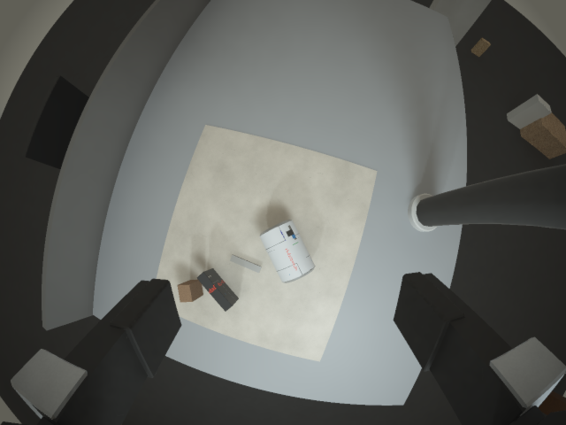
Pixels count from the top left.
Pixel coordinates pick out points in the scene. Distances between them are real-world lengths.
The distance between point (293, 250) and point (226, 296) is 0.165 metres.
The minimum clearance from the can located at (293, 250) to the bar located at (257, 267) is 0.035 metres.
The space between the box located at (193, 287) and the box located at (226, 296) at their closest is 0.020 metres.
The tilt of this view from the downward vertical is 6 deg.
